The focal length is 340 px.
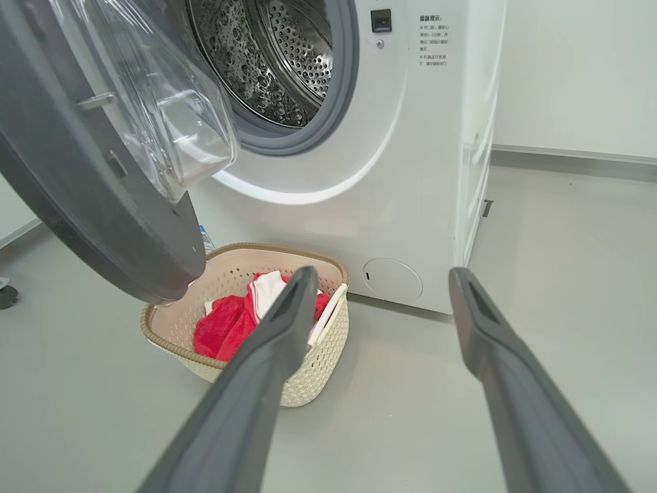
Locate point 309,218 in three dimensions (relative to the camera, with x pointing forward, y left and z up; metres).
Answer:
(0.566, 0.030, 0.044)

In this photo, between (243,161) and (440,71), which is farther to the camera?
(243,161)

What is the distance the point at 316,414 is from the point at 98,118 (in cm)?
43.4

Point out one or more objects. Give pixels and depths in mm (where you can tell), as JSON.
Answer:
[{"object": "basket", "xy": [168, 336]}, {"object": "white washing machine", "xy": [411, 172], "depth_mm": 438}]

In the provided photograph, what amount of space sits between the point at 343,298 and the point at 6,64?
394 mm

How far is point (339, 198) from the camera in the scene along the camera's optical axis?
516 millimetres

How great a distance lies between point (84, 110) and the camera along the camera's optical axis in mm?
230

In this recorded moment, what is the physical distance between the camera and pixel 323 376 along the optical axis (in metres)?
0.493

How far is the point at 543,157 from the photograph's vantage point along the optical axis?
0.998m

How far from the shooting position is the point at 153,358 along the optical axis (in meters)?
0.641

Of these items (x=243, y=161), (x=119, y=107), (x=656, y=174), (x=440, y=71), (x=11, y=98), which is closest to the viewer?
(x=11, y=98)

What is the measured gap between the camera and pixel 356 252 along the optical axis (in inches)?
22.17

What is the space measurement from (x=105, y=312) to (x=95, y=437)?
31.9 centimetres

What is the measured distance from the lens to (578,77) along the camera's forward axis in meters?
0.739

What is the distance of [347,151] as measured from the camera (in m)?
0.483

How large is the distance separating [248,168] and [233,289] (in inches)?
8.68

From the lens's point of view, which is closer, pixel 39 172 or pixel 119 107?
pixel 39 172

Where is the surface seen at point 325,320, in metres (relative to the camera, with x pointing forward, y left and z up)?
(0.448, 0.004, -0.099)
